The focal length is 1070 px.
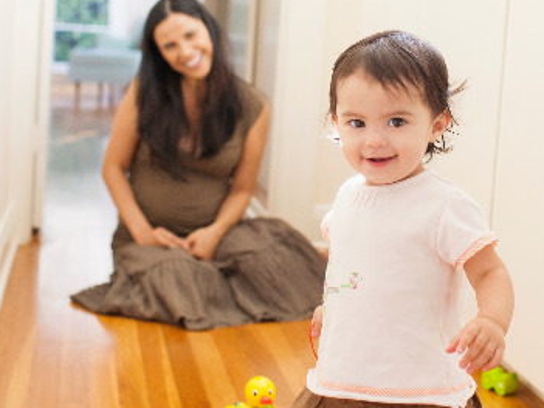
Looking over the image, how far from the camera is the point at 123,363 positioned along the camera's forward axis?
2.45m

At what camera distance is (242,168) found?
322 centimetres

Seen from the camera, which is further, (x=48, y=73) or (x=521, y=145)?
(x=48, y=73)

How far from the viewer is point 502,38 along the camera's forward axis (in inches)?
90.9

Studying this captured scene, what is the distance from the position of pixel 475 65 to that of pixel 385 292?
4.24ft

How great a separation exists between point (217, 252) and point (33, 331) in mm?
640

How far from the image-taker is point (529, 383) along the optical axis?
226 cm

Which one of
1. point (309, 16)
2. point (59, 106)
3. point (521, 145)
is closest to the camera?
point (521, 145)

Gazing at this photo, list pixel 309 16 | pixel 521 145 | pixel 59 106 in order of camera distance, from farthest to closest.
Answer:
1. pixel 59 106
2. pixel 309 16
3. pixel 521 145

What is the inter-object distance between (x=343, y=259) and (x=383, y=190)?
4.0 inches

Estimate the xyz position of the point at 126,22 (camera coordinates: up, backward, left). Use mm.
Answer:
(1863, -11045, 1497)

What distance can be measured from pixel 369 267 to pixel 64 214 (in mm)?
3161

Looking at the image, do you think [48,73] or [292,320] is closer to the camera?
[292,320]

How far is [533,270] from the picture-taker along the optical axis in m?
2.15

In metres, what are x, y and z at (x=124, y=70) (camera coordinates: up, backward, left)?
(1.19, -9.60, 1.32)

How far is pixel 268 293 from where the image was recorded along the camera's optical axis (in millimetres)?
2977

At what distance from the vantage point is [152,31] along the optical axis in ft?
10.2

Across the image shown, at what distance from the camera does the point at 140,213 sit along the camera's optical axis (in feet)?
10.4

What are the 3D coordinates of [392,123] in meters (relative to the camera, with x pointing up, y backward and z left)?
(0.09, -1.26, -0.14)

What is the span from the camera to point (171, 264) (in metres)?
2.95

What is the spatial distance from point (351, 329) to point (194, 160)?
1.93 metres

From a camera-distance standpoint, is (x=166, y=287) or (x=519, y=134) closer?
(x=519, y=134)

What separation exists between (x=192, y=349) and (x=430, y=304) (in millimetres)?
1371
